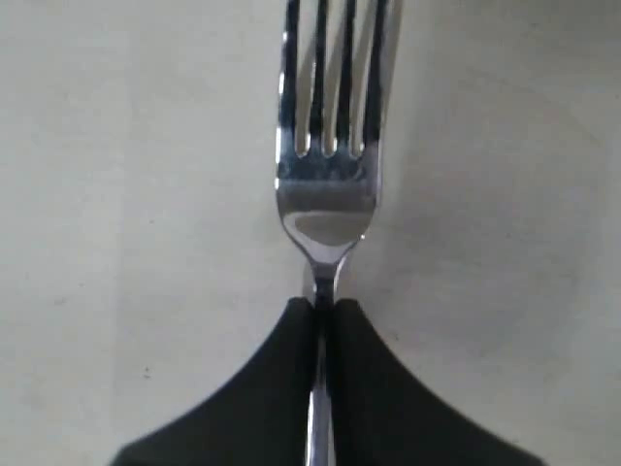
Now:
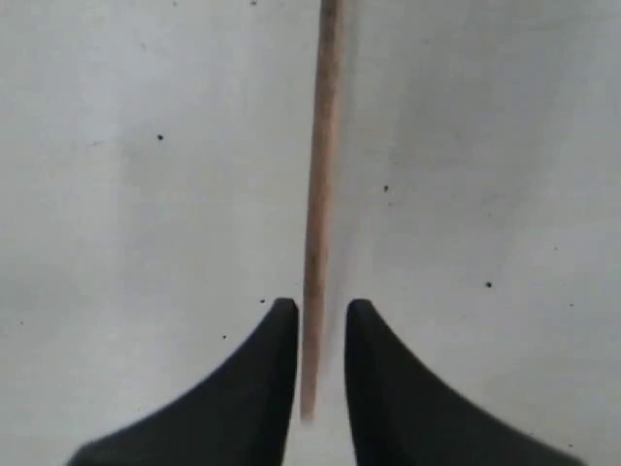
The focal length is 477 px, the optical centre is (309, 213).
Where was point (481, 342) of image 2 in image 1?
out of view
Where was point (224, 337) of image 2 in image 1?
out of view
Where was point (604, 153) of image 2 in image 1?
out of view
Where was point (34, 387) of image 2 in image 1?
out of view
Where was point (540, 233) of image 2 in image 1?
out of view
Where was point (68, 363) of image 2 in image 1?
out of view
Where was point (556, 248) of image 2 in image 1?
out of view
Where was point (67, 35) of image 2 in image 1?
out of view
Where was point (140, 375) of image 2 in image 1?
out of view
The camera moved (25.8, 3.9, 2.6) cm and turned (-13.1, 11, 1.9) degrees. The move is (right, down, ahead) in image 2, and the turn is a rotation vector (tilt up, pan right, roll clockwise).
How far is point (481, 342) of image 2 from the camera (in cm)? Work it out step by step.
In image 1: out of view, so can't triangulate
Depth by eye ≈ 17.0 cm
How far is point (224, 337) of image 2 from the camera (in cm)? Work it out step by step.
In image 1: out of view, so can't triangulate
Depth by eye ≈ 16.4 cm
